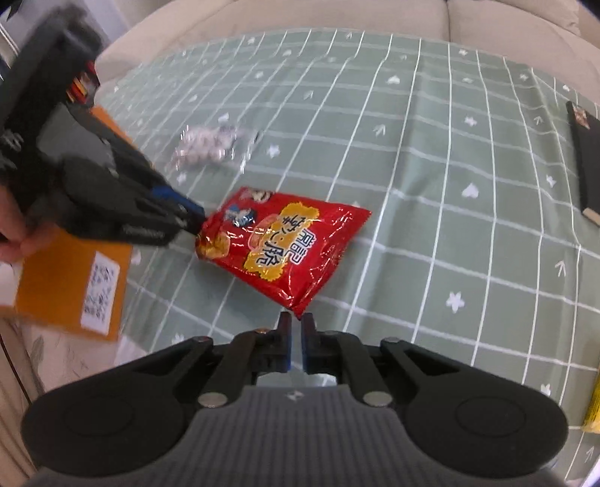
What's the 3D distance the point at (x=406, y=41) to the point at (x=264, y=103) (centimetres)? 25.6 cm.
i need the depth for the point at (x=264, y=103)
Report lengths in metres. 0.306 m.
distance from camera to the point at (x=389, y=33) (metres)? 0.339 m.
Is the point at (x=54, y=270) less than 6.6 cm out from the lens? No.
